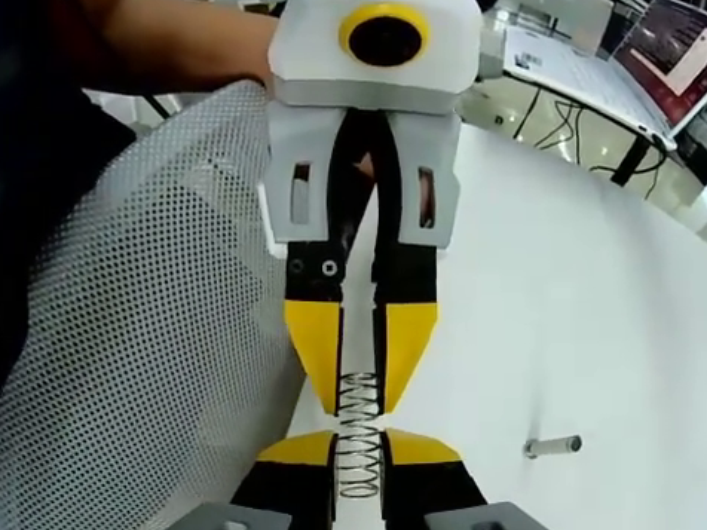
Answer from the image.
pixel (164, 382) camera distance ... 15.8 centimeters
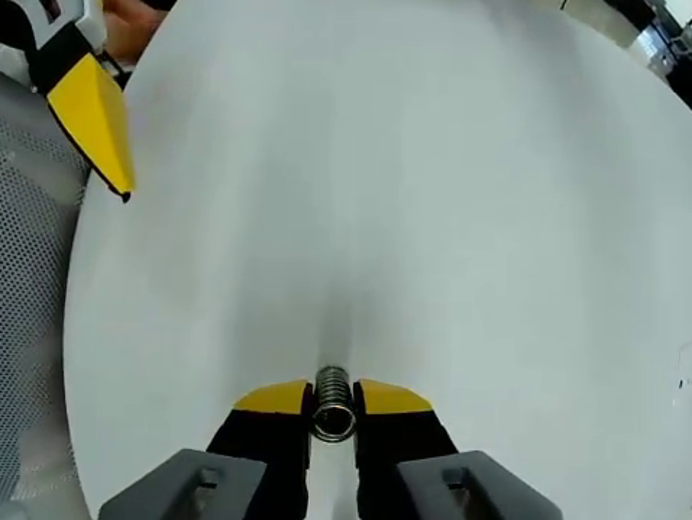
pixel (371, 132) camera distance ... 17.4 centimeters
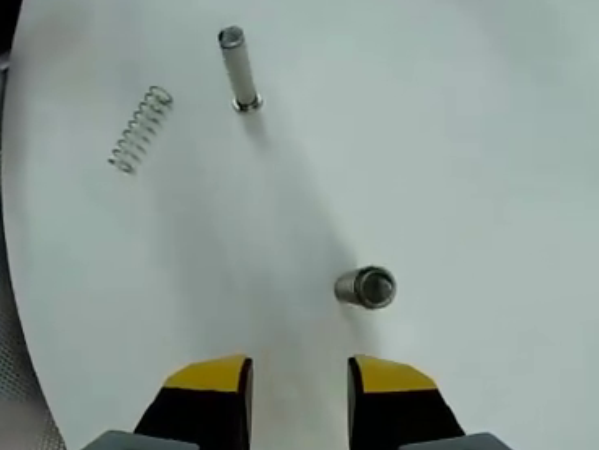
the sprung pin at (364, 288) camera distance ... 11.9 centimeters
